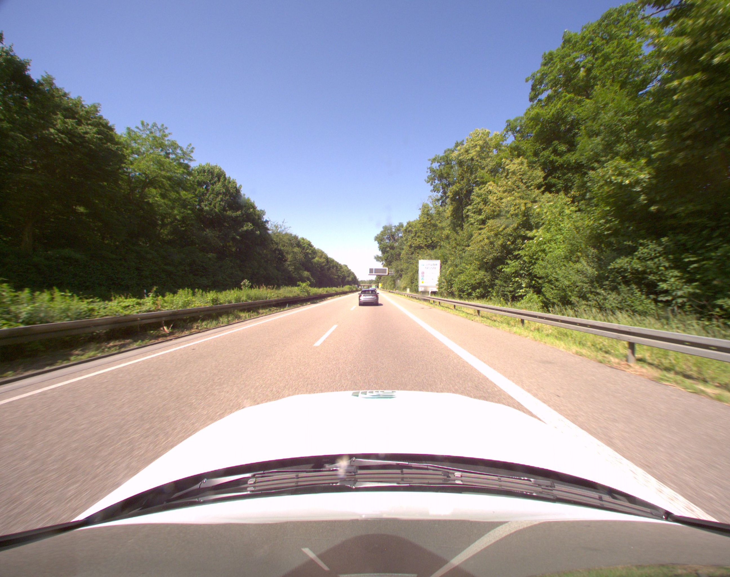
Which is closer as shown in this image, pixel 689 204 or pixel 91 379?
pixel 91 379

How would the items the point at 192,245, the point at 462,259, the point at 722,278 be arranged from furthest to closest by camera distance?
the point at 192,245
the point at 462,259
the point at 722,278

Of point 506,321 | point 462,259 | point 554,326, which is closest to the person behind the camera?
point 554,326

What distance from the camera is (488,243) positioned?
53.3 ft

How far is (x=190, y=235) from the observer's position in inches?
1722

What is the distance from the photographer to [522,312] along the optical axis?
9276mm

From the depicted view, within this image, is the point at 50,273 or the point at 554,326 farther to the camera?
the point at 50,273

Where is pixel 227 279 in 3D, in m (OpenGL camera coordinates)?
(-22.97, 1.26, -43.98)

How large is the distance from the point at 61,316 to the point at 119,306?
1378 mm

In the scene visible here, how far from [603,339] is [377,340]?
5.87 meters

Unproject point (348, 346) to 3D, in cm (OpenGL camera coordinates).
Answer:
(-55, -153, -704)

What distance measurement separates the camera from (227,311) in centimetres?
1324

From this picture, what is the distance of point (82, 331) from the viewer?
249 inches

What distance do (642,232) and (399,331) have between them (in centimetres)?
807

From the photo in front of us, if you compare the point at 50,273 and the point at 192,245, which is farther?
the point at 192,245

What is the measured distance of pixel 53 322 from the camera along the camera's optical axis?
6.13 meters

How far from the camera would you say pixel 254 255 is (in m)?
53.8

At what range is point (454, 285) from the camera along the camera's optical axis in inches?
861

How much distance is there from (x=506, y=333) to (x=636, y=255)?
419cm

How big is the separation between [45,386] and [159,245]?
37261mm

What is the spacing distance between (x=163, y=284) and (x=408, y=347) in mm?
34637

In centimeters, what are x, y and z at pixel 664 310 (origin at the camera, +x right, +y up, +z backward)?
(773, -62, -716)

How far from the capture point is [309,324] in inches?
455
